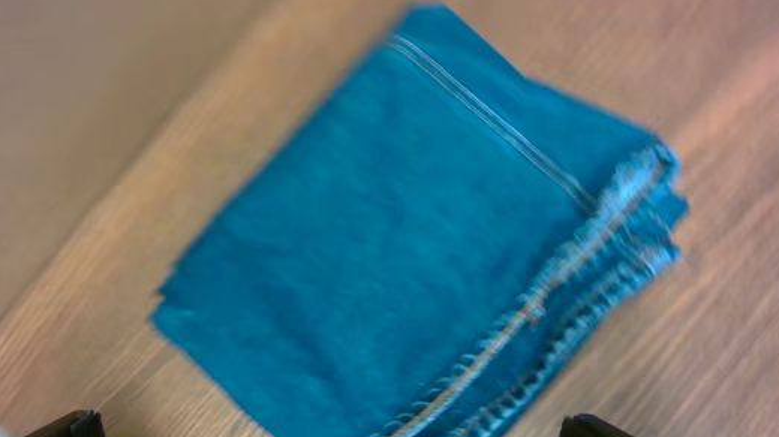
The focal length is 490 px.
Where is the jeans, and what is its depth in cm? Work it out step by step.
Position in the image: (388, 292)
Edges: (265, 428), (575, 99)
Span in the image = √((575 - 265)² + (428 - 99)²) = 452 px
Physical span ≈ 29.8 cm
Depth = focal length × physical span / span in the image = 490 × 29.8 / 452 = 32.3 cm
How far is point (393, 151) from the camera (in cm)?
34.0
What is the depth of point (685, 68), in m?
0.355
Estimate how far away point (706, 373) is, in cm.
30.8
